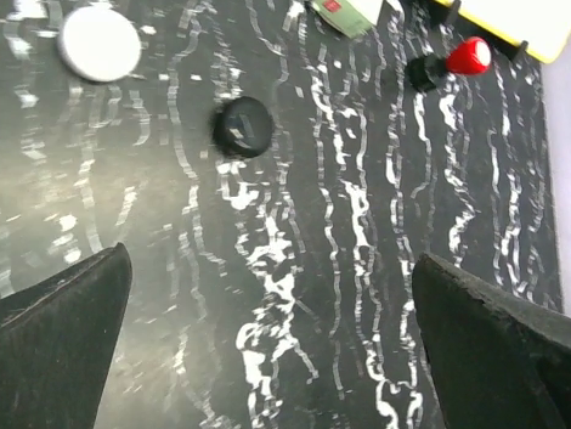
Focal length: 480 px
Measured from the camera, point [315, 0] is 43.2 centimeters away.
The z-distance from the camera to point [86, 246] is 31.5 centimeters.
Weighing point [278, 101] against point [187, 186] for camera distance, the nearer is point [187, 186].
Point [67, 174] is at a depth of 31.0 centimeters.
Along the camera's viewing axis, point [17, 367] is 9.0 centimeters out.
In the real scene, point [315, 0] and point [504, 244] are separated by 39.1 centimeters, point to point.
Going straight from point [187, 186] to point [67, 174] covers 8.6 centimeters.
The distance between the lens and point [504, 244] is 61.5 centimeters.
